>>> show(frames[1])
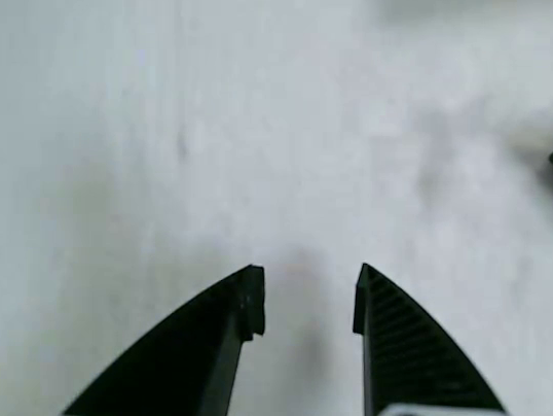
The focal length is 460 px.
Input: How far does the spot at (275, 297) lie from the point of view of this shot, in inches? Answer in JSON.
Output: {"estimate_in": 6.1}
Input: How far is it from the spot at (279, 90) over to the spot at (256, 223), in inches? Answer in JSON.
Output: {"estimate_in": 2.0}
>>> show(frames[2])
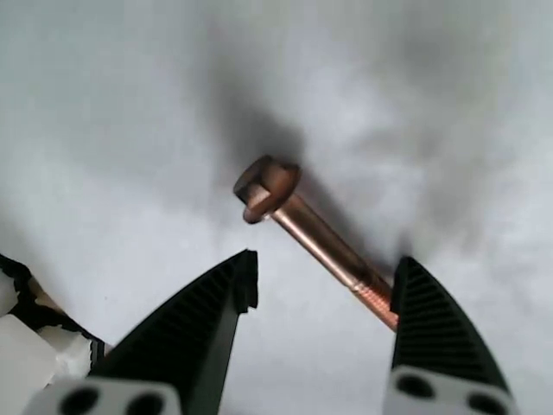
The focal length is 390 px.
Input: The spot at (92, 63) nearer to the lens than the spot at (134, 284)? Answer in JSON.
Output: {"estimate": true}
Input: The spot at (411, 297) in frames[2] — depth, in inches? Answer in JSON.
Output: {"estimate_in": 4.3}
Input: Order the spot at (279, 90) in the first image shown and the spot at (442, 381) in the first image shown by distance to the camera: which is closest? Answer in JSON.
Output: {"estimate": "spot at (442, 381) in the first image shown"}
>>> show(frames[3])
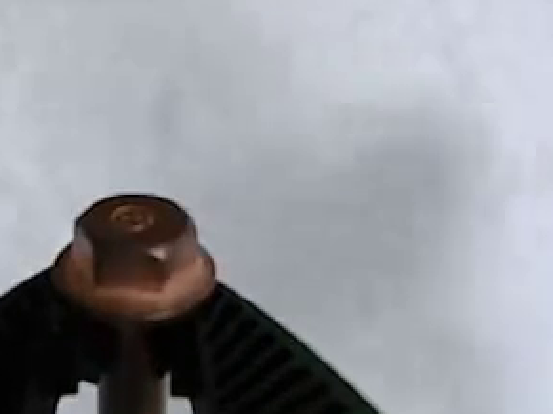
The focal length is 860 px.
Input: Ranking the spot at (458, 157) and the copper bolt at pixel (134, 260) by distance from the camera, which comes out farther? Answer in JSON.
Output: {"estimate": "spot at (458, 157)"}
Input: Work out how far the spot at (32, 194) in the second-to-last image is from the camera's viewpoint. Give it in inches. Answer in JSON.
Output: {"estimate_in": 7.2}
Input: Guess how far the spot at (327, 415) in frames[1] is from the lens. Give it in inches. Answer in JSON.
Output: {"estimate_in": 5.6}
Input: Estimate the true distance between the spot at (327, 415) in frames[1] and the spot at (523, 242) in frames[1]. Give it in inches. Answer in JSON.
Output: {"estimate_in": 3.1}
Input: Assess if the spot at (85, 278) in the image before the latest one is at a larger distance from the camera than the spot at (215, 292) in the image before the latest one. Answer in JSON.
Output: {"estimate": true}
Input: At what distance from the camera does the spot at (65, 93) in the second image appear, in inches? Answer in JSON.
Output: {"estimate_in": 5.4}
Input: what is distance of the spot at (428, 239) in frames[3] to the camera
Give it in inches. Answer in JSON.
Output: {"estimate_in": 11.4}
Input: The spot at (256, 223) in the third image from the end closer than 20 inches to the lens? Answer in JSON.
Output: {"estimate": true}
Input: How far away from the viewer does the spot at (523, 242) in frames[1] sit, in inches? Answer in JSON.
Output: {"estimate_in": 5.4}
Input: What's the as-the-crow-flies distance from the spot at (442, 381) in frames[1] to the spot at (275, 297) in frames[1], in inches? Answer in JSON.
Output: {"estimate_in": 2.9}
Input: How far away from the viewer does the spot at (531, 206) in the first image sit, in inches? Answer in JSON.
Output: {"estimate_in": 5.5}
